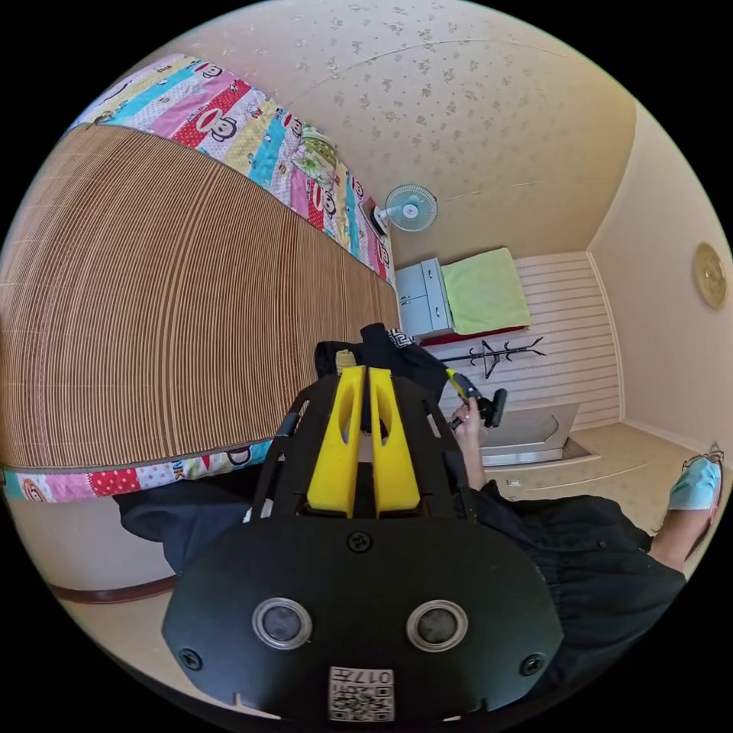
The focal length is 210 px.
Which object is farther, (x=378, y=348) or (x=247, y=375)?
(x=378, y=348)

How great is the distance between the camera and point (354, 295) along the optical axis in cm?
104.2

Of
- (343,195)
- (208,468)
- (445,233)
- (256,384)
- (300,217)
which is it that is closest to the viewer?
(208,468)

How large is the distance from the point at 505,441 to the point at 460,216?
2536 mm

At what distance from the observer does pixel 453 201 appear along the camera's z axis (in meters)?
1.52

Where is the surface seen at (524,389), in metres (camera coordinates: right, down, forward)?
(1.905, 0.176, 2.267)

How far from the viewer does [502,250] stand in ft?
7.12

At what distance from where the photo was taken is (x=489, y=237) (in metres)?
2.01

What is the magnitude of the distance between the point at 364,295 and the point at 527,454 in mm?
2568

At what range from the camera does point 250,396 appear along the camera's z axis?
0.52 metres

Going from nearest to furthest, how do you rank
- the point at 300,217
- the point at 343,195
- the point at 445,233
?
the point at 300,217 < the point at 343,195 < the point at 445,233

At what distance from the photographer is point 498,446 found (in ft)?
7.34

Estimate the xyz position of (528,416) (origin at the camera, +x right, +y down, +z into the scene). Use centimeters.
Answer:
(161.1, 42.6, 183.0)

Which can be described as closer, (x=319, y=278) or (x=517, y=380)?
(x=319, y=278)

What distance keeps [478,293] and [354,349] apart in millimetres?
2252

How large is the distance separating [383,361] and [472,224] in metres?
2.19

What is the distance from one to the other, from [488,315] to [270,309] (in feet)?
7.93

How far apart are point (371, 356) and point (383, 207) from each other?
1.67 m

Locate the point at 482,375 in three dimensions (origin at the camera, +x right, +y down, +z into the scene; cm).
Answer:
(136.4, 0.5, 242.6)

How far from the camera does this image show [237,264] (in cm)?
49.8

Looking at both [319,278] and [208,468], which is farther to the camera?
[319,278]

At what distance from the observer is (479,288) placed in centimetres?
230.3

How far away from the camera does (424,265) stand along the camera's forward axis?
8.022 ft
